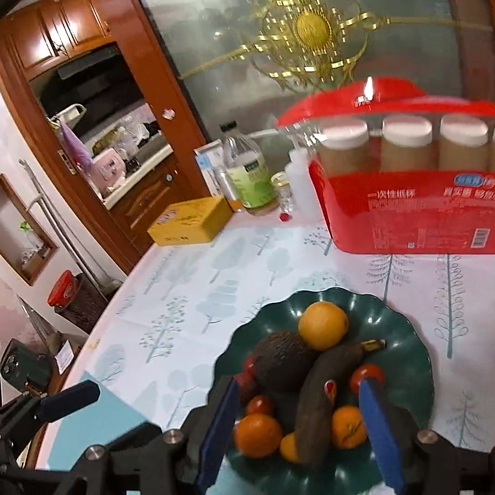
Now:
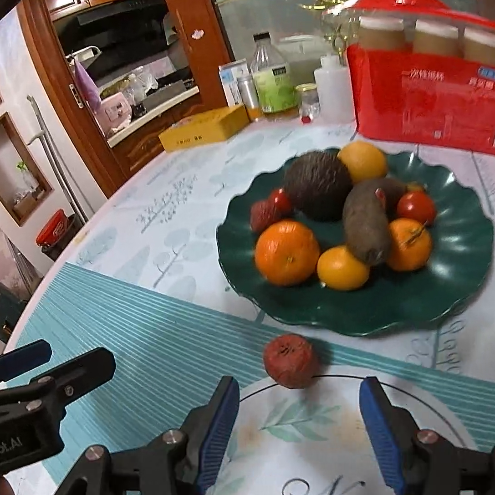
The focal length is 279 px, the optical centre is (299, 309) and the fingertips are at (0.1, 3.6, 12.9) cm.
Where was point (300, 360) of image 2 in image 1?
out of view
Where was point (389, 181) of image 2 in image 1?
[348, 347]
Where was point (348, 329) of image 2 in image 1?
[304, 494]
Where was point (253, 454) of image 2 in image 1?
out of view
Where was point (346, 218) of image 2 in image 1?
[300, 411]
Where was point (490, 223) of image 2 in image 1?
[433, 387]
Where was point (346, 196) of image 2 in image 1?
[306, 377]
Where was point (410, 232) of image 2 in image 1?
[347, 429]
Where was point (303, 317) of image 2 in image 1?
[272, 483]
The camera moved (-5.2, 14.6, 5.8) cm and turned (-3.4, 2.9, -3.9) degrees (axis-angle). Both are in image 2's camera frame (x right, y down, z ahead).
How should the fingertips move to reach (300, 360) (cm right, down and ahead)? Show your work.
Match in image 1: out of view, so can't triangulate
Estimated depth ≈ 15.4 cm
Right of the camera = (x - centre x) * depth / focal length = (300 - 299) * 15.4 / 279 = 0.1 cm
Down from the camera = (y - centre y) * depth / focal length = (360 - 309) * 15.4 / 279 = 2.8 cm
Offset = (right, down, depth) - fingertips = (0.1, 2.8, 15.4) - (0.1, 3.6, 12.9) = (0.0, -0.8, 2.5) cm
Between the fingers? no
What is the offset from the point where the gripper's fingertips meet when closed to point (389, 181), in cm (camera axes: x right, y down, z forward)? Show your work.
Match in image 1: (348, 347)
Lens distortion: too large to triangulate
Estimated depth ≈ 21.6 cm
Right of the camera ≈ 7.9 cm
Down from the camera ≈ -11.2 cm
Offset = (right, down, depth) - fingertips = (7.9, -11.2, 21.6) - (0.1, 3.6, 12.9) = (7.8, -14.8, 8.7) cm
Between the fingers? no
